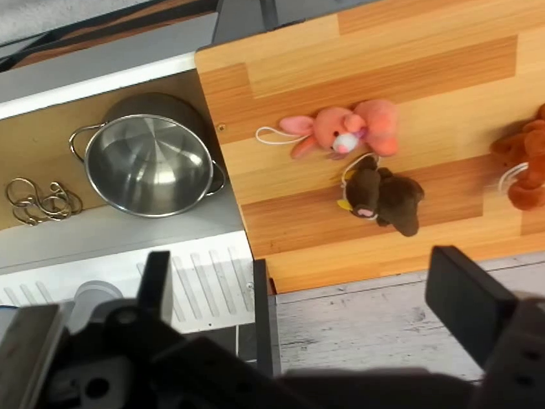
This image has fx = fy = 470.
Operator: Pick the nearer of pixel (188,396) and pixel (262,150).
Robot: pixel (188,396)
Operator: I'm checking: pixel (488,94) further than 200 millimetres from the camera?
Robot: yes
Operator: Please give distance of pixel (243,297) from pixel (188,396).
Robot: 393 millimetres
